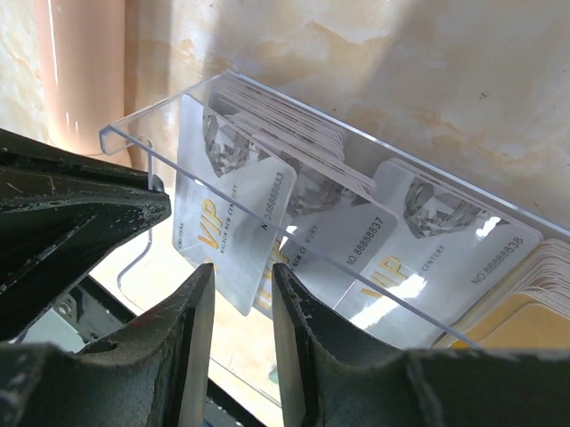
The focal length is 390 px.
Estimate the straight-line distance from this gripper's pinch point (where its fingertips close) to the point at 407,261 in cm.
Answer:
6.4

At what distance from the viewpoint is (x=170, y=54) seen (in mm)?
163

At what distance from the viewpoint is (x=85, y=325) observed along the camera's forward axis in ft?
1.408

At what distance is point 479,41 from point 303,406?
0.105 metres

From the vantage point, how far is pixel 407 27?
0.117m

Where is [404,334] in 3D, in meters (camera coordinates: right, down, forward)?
(0.052, 0.053, 0.172)

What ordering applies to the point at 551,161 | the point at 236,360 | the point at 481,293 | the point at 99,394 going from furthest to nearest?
the point at 236,360
the point at 481,293
the point at 551,161
the point at 99,394

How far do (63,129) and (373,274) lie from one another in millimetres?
150

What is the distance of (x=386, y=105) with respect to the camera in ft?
0.433

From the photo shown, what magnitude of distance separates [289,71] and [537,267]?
102 mm

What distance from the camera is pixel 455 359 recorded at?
1.34 inches

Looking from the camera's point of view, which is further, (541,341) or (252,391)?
(252,391)

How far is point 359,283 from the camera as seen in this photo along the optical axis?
0.144 meters

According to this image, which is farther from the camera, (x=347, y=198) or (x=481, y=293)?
(x=481, y=293)

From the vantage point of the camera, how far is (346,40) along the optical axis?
0.415 feet

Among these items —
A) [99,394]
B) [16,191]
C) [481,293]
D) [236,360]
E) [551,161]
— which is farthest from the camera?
[236,360]

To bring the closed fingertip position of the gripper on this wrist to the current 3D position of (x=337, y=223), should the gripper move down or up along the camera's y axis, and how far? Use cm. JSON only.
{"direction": "up", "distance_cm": 1.8}

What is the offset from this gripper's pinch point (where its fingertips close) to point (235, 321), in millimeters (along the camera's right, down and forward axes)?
(-18, 53, 115)

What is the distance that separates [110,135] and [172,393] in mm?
83

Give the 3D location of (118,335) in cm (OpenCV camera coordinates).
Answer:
(-3.4, 2.5, 7.7)

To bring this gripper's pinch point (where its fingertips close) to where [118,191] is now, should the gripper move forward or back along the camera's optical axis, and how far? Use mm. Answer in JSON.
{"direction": "back", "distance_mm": 19}

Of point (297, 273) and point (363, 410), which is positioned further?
point (297, 273)

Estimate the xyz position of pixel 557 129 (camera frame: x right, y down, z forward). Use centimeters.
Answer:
(7.6, -2.4, 11.4)

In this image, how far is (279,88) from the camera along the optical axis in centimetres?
14.8

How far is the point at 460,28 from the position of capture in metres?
0.111

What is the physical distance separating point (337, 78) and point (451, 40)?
0.120 ft

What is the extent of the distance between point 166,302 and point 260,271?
0.057 meters
